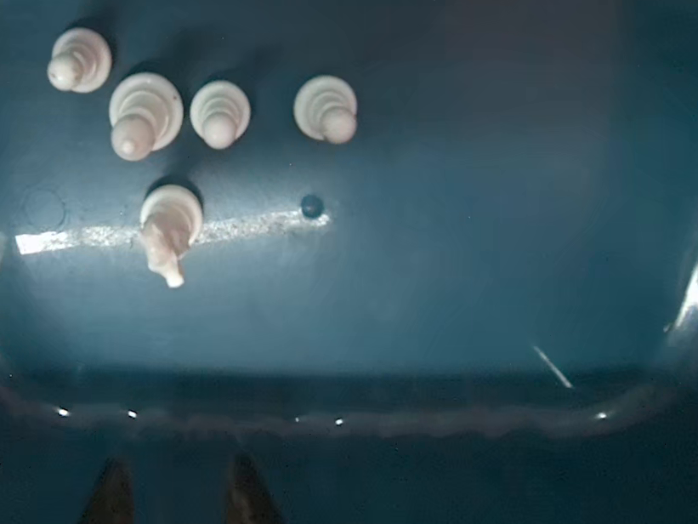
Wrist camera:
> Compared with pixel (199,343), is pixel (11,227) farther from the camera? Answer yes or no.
no
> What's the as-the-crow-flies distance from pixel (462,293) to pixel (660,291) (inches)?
2.1
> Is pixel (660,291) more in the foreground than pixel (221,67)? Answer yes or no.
no
